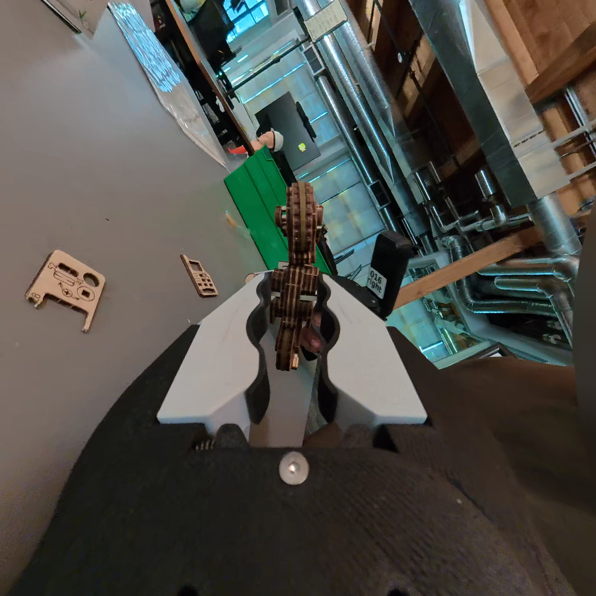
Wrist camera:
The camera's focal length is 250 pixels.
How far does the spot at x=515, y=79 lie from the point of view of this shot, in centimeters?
Roughly 209 centimeters.

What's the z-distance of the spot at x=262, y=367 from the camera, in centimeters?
Roughly 8 centimeters.

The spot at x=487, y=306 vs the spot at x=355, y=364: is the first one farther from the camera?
Yes.

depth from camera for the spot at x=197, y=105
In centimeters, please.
Roughly 60 centimeters.

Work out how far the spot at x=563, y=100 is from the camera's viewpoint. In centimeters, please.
Roughly 231 centimeters.

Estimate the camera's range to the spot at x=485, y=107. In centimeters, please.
Roughly 215 centimeters.

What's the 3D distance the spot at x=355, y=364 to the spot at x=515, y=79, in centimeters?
Roughly 327 centimeters.

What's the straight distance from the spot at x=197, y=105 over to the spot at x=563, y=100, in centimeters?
Roughly 347 centimeters.

